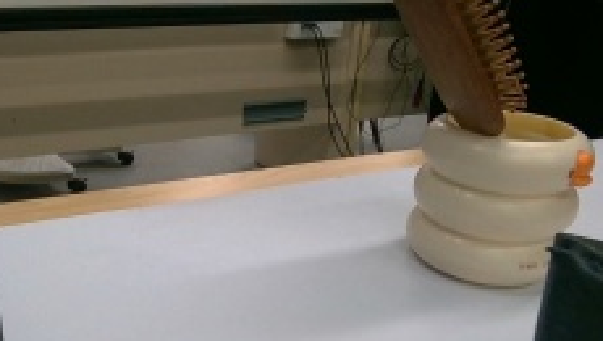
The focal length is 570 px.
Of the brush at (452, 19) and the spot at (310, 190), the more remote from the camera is the spot at (310, 190).
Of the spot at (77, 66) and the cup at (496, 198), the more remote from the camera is the spot at (77, 66).
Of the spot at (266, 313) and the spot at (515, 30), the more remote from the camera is the spot at (515, 30).
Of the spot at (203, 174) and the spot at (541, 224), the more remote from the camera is the spot at (203, 174).
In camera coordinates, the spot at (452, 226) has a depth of 38.9 centimetres.
